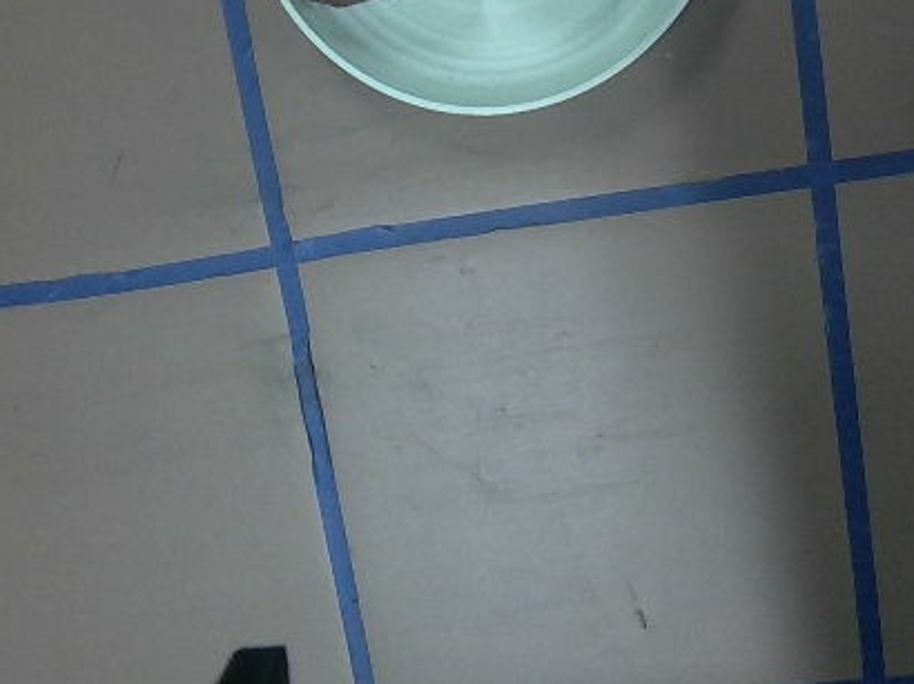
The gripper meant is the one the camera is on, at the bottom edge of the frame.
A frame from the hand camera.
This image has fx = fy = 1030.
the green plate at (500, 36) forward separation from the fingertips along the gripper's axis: 295mm
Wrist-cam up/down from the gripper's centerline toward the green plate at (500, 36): up
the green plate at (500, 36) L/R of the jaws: left
